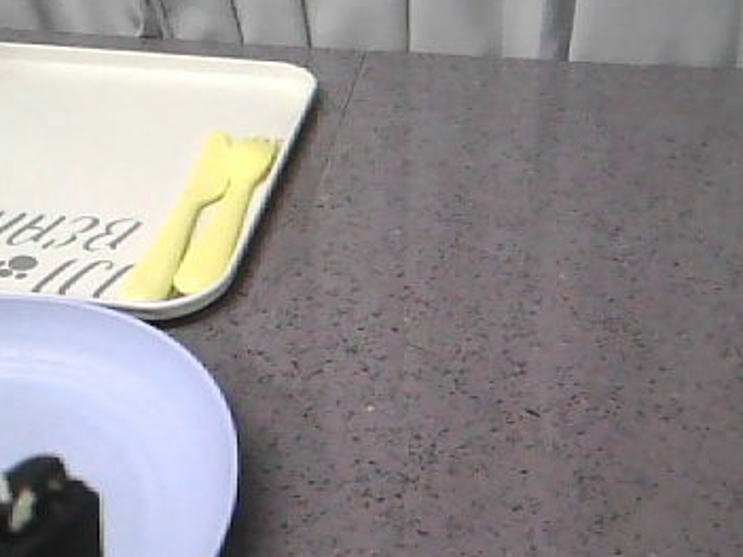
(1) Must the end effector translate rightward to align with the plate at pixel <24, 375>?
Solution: No.
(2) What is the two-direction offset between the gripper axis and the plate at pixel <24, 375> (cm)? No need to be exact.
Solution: Shift 17 cm to the left and 14 cm down.
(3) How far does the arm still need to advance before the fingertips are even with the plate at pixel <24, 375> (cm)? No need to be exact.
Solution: 29 cm ahead.
